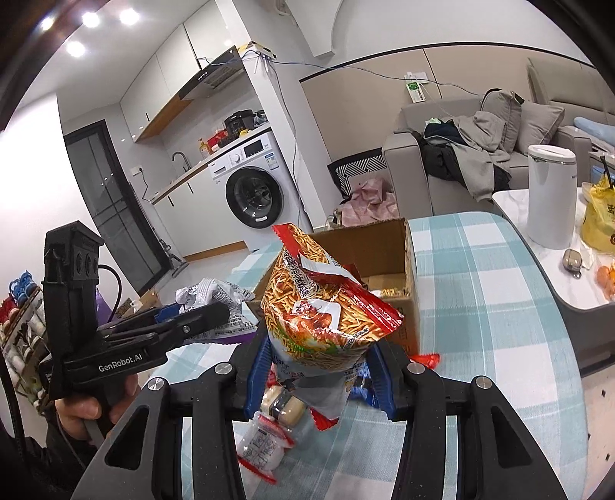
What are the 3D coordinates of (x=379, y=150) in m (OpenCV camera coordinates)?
(0.529, -0.994, 1.814)

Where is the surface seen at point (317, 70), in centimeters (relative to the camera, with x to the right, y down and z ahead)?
(-1.2, -177.1, 158.6)

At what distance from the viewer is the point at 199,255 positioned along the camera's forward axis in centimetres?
270.3

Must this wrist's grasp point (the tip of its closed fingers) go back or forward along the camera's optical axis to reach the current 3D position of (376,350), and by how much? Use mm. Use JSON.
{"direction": "back", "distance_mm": 39}

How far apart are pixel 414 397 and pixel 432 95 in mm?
2181

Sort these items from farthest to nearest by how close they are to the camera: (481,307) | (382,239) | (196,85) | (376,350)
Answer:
(196,85) > (382,239) > (481,307) > (376,350)

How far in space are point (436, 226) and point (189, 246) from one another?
2866mm

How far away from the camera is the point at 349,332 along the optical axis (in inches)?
3.18

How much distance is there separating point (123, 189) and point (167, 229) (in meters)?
0.845

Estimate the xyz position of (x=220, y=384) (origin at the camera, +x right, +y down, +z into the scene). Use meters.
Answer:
(-0.032, 0.039, 0.066)

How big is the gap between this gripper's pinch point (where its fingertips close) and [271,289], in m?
0.038

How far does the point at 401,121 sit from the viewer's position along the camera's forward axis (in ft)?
5.501

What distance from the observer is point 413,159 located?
4.026 feet

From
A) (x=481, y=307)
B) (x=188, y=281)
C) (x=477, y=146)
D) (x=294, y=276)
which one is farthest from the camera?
(x=188, y=281)

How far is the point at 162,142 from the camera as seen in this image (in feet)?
7.738

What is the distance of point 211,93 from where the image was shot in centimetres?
181.2

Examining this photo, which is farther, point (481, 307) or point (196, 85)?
point (196, 85)

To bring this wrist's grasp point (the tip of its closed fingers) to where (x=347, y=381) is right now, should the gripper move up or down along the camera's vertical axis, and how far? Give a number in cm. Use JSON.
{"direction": "down", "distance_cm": 2.5}

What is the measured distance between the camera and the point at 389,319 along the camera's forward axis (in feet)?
0.266

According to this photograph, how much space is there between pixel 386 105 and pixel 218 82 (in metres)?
1.660

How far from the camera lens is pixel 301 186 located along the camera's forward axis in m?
1.807

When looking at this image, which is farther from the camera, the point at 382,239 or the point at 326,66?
the point at 326,66

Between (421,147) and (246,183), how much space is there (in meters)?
1.381

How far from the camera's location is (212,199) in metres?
2.079

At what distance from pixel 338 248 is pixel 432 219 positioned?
0.293 metres

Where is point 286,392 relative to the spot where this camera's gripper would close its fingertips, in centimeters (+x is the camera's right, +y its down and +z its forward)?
(-4.3, 12.9, 14.6)

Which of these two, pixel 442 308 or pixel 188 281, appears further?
pixel 188 281
